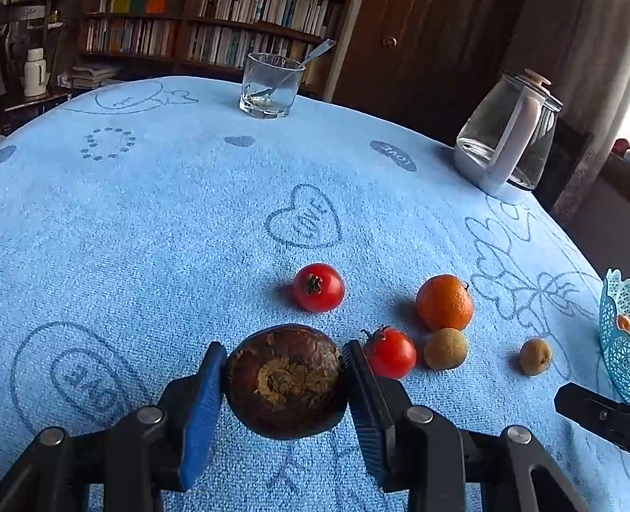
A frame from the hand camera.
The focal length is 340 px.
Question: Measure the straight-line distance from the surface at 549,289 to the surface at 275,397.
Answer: 34.0 centimetres

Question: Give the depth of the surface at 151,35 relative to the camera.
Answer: 149.1 centimetres

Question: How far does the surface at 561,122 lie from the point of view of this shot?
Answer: 92.6 centimetres

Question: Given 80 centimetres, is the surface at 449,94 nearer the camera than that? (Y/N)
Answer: N

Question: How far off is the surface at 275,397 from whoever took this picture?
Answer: 9.5 centimetres

